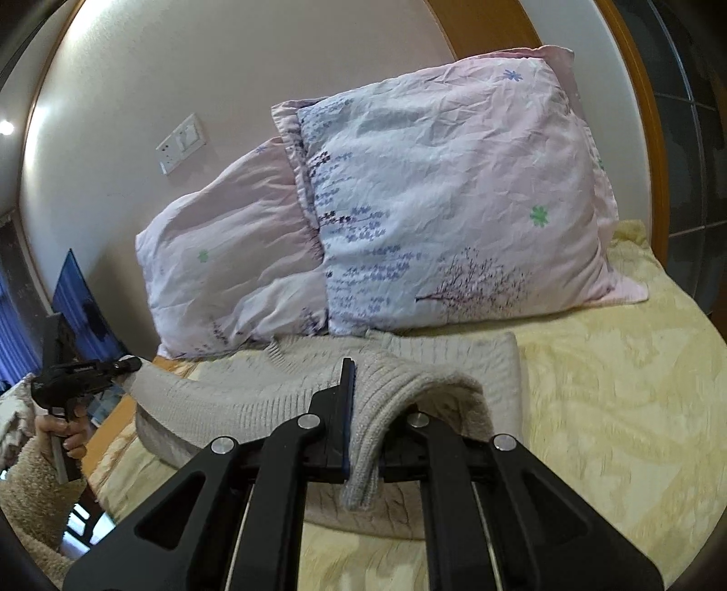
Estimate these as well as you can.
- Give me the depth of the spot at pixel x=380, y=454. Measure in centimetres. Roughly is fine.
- Its depth is about 7 centimetres.
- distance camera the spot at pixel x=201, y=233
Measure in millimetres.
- Maybe 418 millimetres.
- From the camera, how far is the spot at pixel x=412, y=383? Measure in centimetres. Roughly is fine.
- Its depth is about 9 centimetres.
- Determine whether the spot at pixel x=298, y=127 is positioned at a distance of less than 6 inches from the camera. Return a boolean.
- False
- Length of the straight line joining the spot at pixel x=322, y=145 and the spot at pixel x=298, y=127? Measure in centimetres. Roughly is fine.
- About 7 centimetres, straight-line.
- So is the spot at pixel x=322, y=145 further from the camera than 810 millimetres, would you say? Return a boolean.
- False
